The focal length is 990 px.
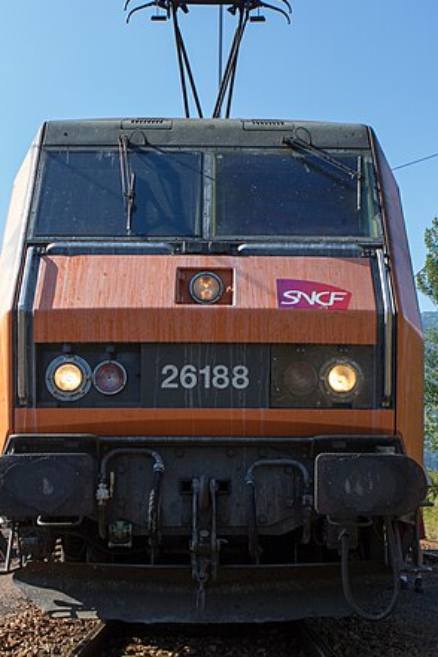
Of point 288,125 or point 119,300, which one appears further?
point 288,125

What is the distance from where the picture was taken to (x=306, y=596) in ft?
18.3

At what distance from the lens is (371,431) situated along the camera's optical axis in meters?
5.50

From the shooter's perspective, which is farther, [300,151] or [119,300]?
[300,151]

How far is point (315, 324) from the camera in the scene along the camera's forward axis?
18.0ft

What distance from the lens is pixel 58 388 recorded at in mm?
5511

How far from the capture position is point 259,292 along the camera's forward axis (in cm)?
560

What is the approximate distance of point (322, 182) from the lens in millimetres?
6427

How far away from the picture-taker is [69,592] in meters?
5.61

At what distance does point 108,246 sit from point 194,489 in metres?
1.59

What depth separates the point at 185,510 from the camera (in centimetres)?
542

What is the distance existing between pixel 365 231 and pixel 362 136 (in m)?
0.82

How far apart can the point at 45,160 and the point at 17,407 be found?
72.8 inches

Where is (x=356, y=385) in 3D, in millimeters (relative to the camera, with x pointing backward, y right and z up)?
(-5544, 773, -318)

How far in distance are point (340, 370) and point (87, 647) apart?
82.7 inches

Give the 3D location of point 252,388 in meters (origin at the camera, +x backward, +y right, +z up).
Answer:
(-5.51, 0.19, -0.33)

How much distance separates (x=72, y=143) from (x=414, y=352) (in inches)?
103

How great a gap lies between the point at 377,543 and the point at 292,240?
191 cm

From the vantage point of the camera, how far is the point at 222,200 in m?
6.30

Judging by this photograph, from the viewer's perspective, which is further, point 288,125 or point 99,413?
point 288,125

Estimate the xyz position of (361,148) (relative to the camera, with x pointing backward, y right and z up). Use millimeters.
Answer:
(-6592, 948, 1201)
